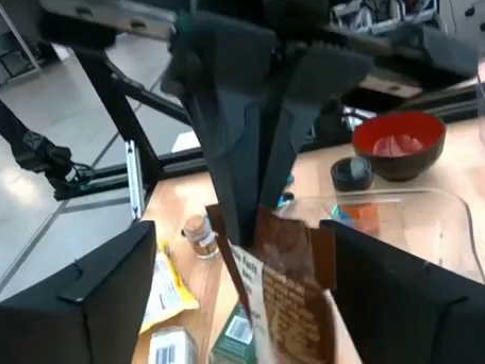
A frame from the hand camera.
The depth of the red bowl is 494 mm.
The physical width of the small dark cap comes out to 44 mm.
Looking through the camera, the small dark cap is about 384 mm away.
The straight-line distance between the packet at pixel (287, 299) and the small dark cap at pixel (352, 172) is 322 mm.
